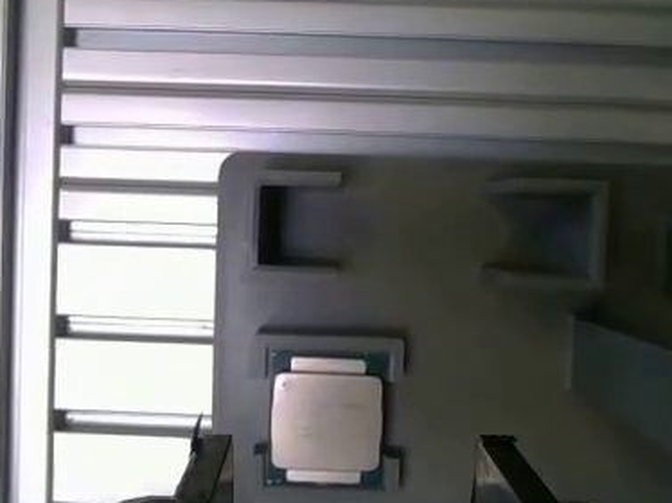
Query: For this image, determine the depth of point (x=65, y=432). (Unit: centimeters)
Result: 29.4 cm
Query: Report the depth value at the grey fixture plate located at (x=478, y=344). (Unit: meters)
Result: 0.289 m
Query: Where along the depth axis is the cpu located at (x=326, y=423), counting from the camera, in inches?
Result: 10.8 in
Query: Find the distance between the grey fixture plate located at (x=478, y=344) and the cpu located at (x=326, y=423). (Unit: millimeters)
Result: 69 mm
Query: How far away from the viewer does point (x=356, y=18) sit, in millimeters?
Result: 288 mm
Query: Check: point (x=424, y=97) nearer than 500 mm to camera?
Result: yes
